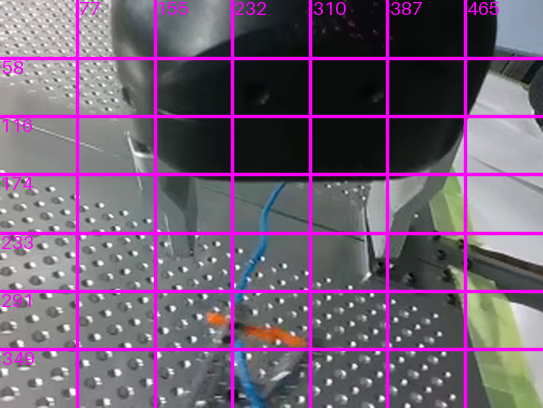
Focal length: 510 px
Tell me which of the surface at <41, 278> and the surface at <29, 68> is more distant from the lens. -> surface at <29, 68>
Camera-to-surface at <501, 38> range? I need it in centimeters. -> 111.4
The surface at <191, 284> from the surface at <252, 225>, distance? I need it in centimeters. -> 9.5
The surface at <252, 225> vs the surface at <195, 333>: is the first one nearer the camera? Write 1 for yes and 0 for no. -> 0
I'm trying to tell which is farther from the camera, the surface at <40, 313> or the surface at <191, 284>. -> surface at <191, 284>
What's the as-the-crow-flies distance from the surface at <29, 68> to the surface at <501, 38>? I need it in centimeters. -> 95.8
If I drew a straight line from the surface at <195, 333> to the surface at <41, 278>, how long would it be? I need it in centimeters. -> 11.1
